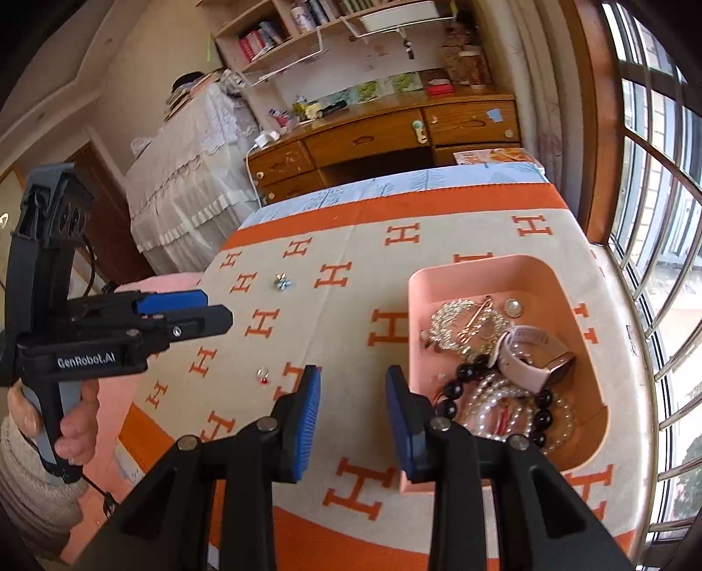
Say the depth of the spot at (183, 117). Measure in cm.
105.2
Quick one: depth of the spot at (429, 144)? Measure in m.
0.826
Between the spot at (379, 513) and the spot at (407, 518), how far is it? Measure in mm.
21
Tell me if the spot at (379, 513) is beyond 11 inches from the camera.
No.
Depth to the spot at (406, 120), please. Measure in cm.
77.8
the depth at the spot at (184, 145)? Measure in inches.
44.5
